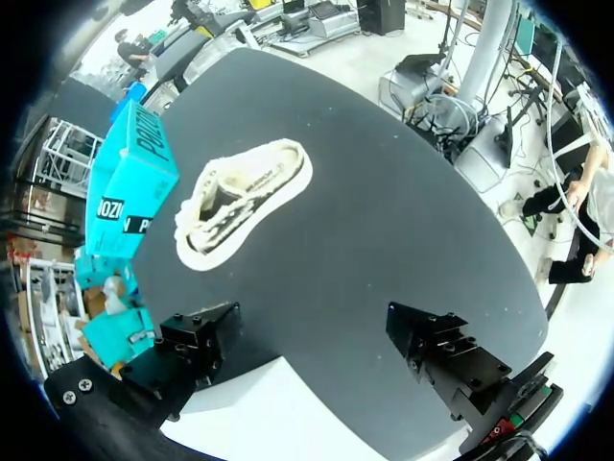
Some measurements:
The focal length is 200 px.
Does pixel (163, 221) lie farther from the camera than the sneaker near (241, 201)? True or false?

True

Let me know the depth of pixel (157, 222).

37.6 cm

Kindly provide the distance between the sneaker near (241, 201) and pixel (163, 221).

30.7 cm

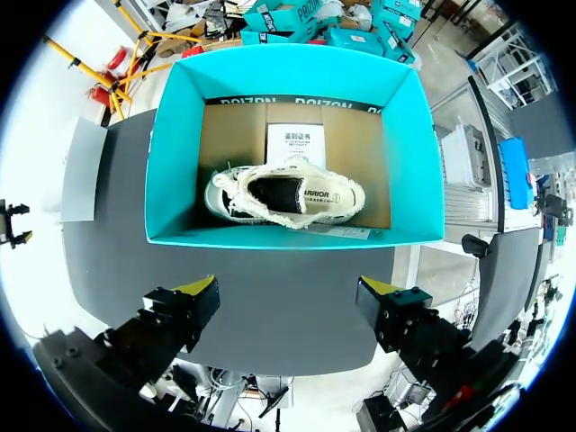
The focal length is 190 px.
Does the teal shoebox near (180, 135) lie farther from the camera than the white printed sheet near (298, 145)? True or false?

False

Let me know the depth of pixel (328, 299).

35.2 cm

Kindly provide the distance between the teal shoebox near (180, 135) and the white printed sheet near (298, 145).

21.8 cm

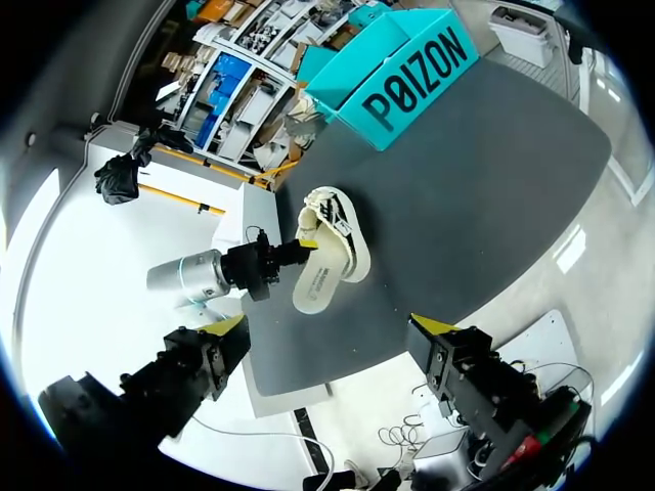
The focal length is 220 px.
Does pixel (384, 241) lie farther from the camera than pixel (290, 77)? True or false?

False

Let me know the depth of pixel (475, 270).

27.1 cm

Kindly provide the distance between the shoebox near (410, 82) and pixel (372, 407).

152.7 cm

